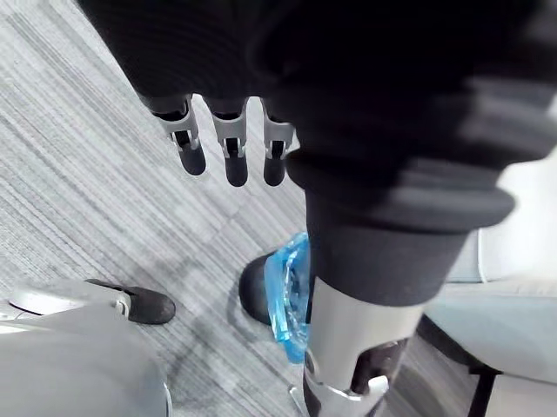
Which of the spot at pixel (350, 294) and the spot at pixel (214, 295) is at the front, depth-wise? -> The spot at pixel (350, 294).
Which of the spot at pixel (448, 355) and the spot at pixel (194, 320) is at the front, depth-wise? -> The spot at pixel (194, 320).
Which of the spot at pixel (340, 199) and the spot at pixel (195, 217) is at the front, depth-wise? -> The spot at pixel (340, 199).
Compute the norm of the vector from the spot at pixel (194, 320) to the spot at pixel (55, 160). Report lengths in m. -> About 0.433 m.
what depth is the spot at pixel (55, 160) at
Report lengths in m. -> About 0.525 m.
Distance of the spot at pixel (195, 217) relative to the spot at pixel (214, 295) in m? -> About 0.190 m.
